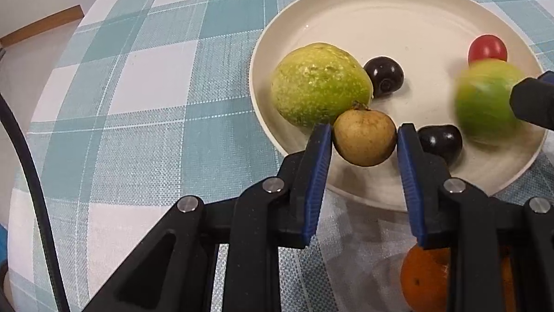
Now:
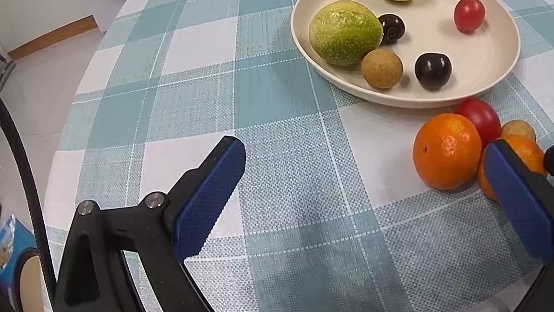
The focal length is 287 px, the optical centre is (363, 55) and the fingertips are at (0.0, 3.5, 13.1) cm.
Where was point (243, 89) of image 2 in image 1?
[192, 150]
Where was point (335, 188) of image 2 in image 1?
[299, 301]
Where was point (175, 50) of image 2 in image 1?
[125, 81]
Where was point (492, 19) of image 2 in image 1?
[515, 64]
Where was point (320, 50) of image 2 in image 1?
[282, 113]
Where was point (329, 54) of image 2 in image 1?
[294, 122]
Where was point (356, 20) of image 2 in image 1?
[333, 81]
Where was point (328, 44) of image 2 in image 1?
[292, 111]
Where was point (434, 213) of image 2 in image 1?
out of view
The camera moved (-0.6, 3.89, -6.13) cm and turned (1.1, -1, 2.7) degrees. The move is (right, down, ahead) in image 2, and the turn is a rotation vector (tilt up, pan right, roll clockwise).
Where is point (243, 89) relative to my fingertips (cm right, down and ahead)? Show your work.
Same point in image 1: (192, 150)
Lens distortion: too large to triangulate
Depth by eye ≈ 20.6 cm
Right of the camera ≈ -9.2 cm
Down from the camera ≈ 2.6 cm
From the fingertips = (right, down, depth) - fingertips = (-9.2, 2.6, 20.6) - (0.0, 3.5, 13.1) = (-9.2, -0.9, 7.5) cm
Between the fingers? no
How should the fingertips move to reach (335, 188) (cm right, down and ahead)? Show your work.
Same point in image 1: (299, 301)
Lens distortion: too large to triangulate
Depth by eye ≈ 15.1 cm
Right of the camera ≈ -1.6 cm
Down from the camera ≈ 7.6 cm
From the fingertips = (right, down, depth) - fingertips = (-1.6, 7.6, 15.1) - (0.0, 3.5, 13.1) = (-1.6, 4.1, 2.0) cm
Between the fingers? no
